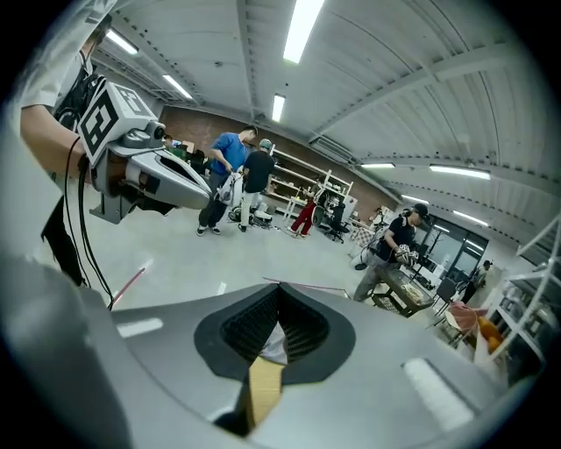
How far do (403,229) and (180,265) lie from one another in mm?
2411

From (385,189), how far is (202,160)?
261.68 inches

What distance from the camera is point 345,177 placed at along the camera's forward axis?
4.663 meters

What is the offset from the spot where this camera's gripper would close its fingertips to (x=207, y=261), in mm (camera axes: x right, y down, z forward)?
(-834, 423, 1250)

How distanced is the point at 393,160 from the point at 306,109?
8.491 ft

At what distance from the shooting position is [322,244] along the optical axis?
326.2 cm

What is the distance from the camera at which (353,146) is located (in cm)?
332.0

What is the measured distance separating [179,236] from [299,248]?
6.728 feet

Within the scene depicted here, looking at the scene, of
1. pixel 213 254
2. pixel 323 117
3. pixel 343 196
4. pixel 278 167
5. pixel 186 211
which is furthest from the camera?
pixel 343 196

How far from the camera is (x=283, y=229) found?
3230mm

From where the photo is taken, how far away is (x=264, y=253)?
6.434ft

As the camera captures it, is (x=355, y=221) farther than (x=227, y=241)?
Yes

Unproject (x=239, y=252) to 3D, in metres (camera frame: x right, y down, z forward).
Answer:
(-0.579, 0.449, 1.771)

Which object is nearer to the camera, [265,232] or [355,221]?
[265,232]

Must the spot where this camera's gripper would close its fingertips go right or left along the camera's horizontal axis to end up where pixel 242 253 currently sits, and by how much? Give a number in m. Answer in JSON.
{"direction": "left", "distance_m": 0.532}

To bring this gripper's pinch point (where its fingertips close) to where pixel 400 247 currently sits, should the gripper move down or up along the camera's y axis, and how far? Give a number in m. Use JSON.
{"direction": "down", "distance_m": 0.244}

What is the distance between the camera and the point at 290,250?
237.9cm

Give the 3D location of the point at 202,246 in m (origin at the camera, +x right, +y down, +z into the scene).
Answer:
(-1.020, 0.347, 1.541)

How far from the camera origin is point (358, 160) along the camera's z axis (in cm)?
404.4

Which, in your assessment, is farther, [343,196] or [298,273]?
[343,196]

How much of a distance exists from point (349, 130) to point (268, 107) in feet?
7.100

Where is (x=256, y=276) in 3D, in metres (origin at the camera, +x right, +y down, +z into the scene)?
(-0.291, 0.662, 1.462)

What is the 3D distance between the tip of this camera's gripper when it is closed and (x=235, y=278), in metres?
1.422

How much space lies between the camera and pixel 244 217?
2283 mm

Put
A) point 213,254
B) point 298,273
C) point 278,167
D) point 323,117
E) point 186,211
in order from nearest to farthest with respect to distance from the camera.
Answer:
point 213,254 → point 298,273 → point 186,211 → point 323,117 → point 278,167

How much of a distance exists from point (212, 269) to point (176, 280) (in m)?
0.389

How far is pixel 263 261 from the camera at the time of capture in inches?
69.99
